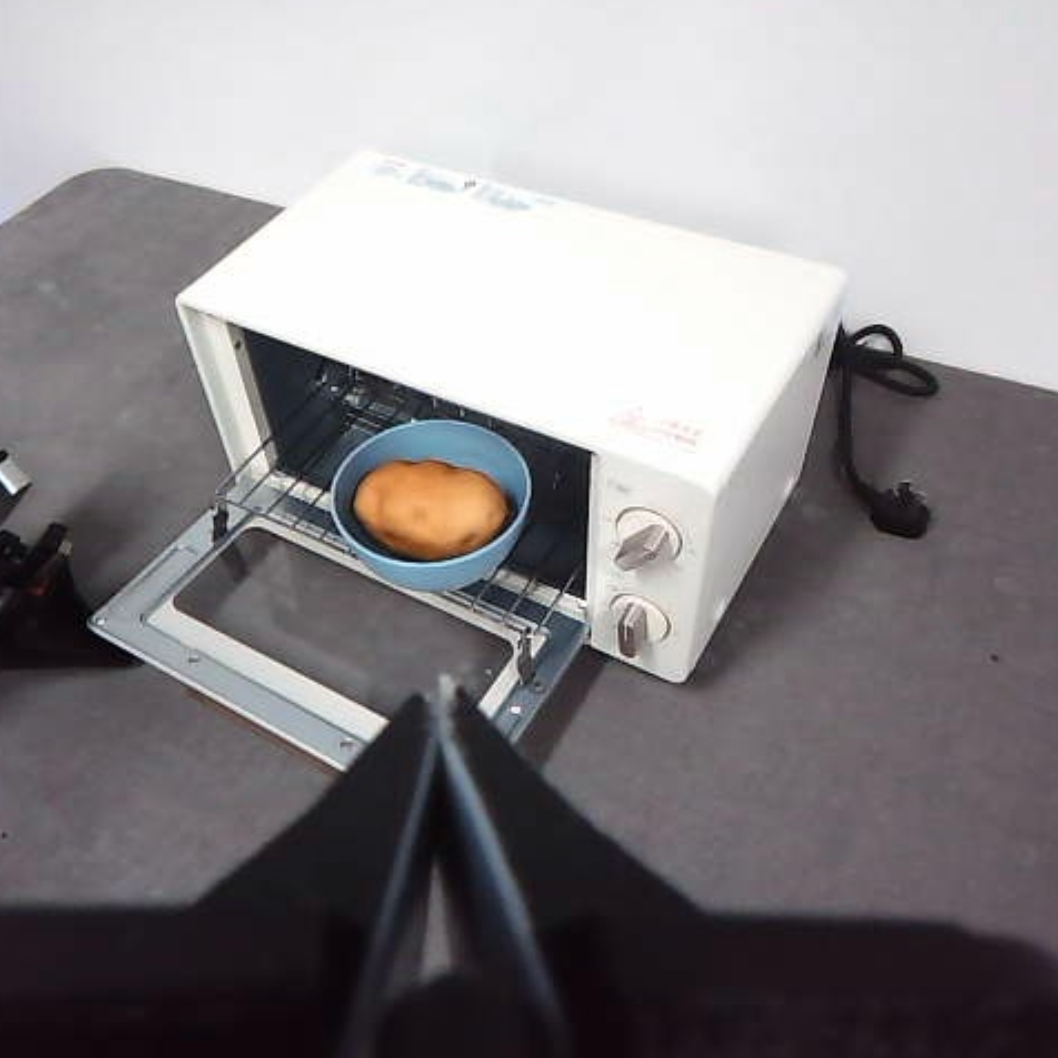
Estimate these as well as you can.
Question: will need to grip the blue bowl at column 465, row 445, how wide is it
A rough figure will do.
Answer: 118 mm

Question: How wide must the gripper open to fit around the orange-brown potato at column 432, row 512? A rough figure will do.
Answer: 61 mm

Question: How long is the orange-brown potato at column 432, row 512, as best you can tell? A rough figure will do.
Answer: 93 mm

